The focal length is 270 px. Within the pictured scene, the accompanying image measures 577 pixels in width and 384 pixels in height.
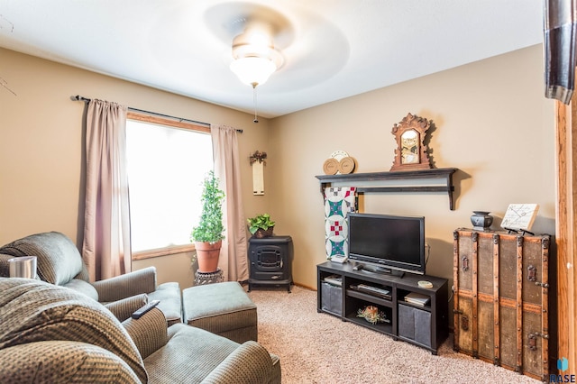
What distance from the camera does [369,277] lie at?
2732mm

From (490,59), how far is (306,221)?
270 centimetres

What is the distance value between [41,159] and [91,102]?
0.69 metres

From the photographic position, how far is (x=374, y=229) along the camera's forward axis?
2902 millimetres

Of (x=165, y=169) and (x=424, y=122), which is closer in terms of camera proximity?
(x=424, y=122)

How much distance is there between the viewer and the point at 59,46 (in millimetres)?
2207

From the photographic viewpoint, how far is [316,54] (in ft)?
7.73

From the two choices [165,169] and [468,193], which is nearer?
[468,193]

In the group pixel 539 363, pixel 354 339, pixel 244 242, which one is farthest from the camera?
pixel 244 242

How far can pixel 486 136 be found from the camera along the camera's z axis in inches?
98.0

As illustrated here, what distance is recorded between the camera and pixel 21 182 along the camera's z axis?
7.54 ft

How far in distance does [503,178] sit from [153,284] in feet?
10.9

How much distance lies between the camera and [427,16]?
1.88 m

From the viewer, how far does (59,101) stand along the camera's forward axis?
2500 millimetres

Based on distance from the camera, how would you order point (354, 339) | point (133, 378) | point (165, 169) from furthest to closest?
point (165, 169), point (354, 339), point (133, 378)

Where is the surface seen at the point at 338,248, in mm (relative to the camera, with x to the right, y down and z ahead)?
(641, 722, 3467)

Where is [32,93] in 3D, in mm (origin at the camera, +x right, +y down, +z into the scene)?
(-2239, -862, 2361)

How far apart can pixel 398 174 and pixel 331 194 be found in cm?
91

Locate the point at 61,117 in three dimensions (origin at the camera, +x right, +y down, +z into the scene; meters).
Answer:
(-2.11, -0.69, 2.51)

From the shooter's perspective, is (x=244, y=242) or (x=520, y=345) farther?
(x=244, y=242)

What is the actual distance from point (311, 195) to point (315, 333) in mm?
1823

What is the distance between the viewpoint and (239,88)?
3137mm

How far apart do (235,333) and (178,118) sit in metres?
2.54
